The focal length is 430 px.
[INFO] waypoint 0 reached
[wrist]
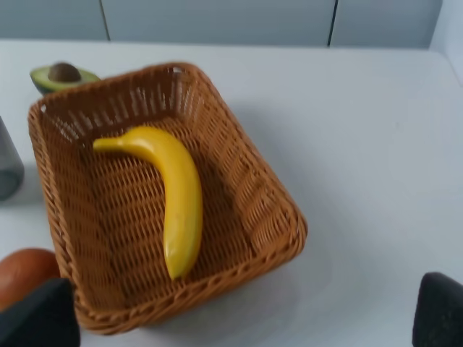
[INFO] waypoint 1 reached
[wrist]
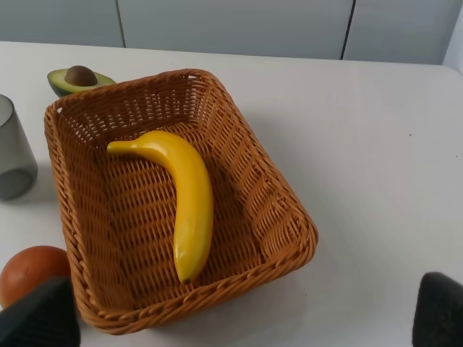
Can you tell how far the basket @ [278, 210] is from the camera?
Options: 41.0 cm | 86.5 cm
41.0 cm
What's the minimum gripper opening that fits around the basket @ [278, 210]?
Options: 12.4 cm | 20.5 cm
20.5 cm
